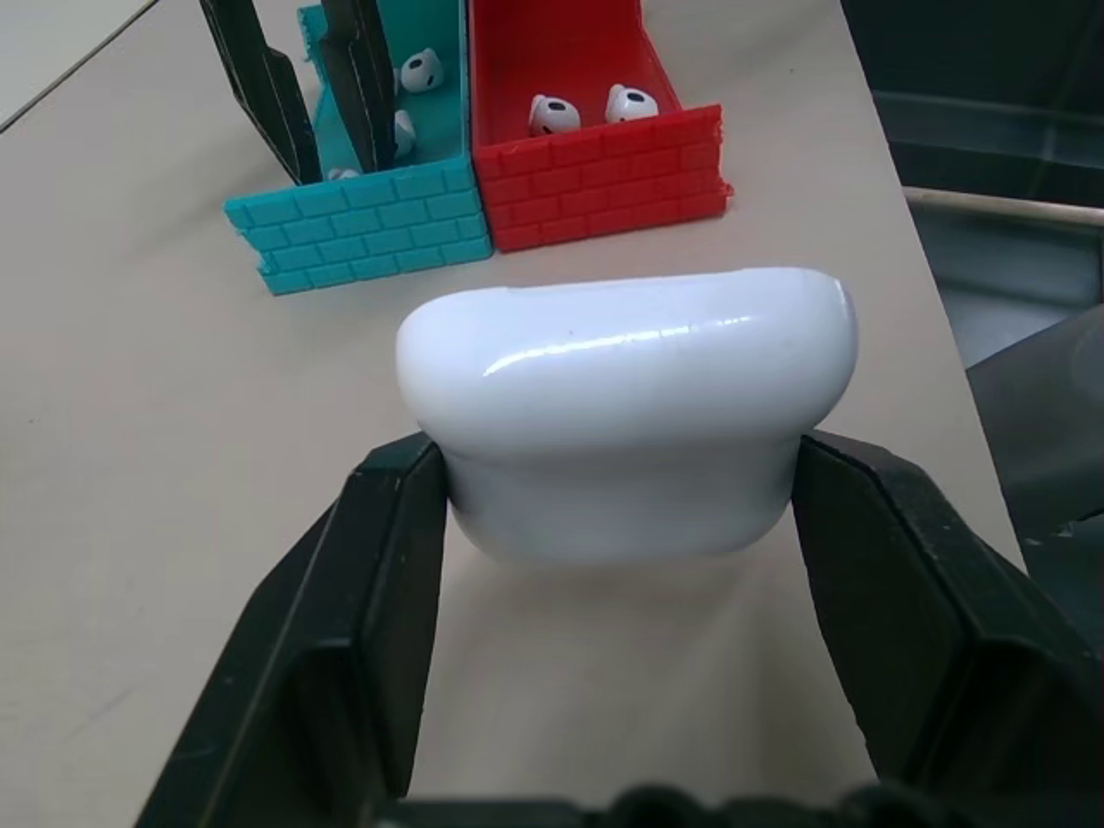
The distance from the camera to the red tray is seven inches.
The distance from the camera to the glossy white rounded case is three inches.
The physical width of the glossy white rounded case comes out to two inches.
